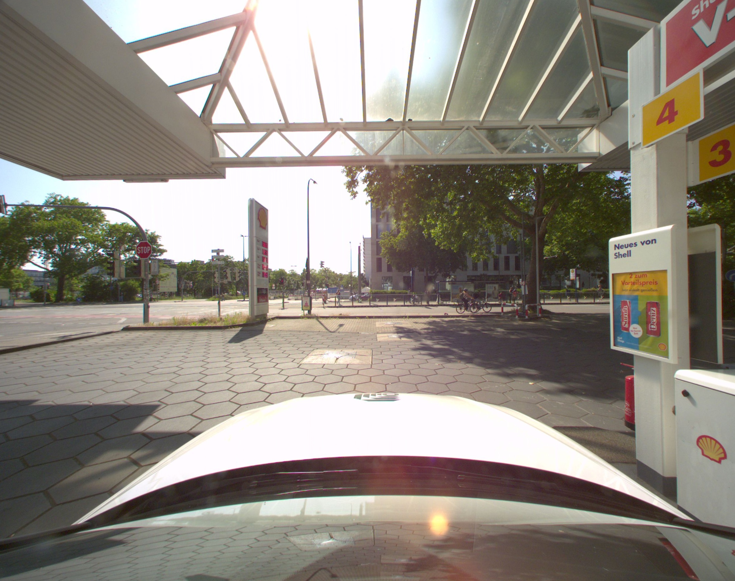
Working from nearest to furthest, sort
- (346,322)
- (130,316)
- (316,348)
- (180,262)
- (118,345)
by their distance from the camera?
(316,348), (118,345), (346,322), (130,316), (180,262)

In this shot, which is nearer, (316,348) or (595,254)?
(316,348)

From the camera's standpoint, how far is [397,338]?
30.0ft

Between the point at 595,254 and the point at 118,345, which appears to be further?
the point at 595,254

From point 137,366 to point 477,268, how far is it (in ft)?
217

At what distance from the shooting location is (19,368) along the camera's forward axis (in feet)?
19.2

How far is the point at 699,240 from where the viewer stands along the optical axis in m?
1.85

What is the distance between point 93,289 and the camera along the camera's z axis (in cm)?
5360

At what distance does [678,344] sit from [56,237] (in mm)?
68673

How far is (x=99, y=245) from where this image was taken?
4765cm

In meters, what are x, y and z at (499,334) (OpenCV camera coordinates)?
(4.39, 1.54, 9.49)

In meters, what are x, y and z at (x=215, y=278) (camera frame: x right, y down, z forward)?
(-44.17, -2.78, 77.36)

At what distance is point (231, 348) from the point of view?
7.42m

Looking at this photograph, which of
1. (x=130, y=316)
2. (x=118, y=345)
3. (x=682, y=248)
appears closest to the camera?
(x=682, y=248)

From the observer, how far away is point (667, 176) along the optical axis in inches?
78.0

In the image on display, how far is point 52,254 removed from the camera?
147 feet

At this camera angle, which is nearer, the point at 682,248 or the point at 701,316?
the point at 701,316

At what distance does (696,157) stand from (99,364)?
927 cm

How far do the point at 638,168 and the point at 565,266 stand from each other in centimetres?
6605

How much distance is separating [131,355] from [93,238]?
5888 cm

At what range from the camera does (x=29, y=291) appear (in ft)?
173

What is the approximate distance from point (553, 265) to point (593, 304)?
1143 inches

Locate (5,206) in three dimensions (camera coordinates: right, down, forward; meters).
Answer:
(-18.32, -4.06, 13.72)
